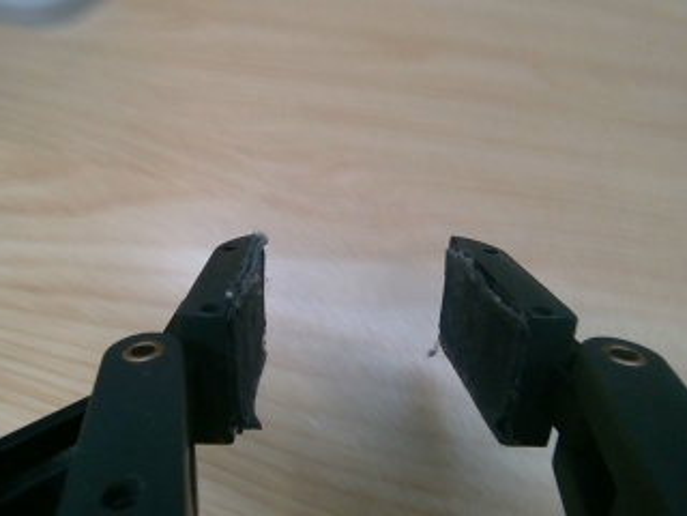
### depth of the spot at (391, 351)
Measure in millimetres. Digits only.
128

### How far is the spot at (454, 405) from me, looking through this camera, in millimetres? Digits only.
120

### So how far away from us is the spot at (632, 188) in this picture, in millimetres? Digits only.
156

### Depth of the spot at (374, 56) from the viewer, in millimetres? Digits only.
197

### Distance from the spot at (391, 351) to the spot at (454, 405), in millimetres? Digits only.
21

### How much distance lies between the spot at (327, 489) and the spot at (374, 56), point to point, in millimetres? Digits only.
165

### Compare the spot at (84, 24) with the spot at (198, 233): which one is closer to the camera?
spot at (198, 233)

